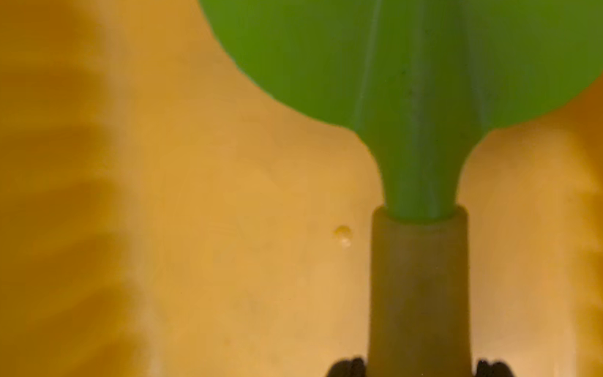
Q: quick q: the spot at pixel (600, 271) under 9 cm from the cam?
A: No
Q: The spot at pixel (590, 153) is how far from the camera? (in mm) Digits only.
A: 121
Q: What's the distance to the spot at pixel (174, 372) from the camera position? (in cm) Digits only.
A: 18.4
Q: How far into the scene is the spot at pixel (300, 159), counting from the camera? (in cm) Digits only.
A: 15.5
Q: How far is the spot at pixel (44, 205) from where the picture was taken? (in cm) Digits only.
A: 16.0
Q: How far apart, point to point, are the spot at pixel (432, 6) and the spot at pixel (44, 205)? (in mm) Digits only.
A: 128
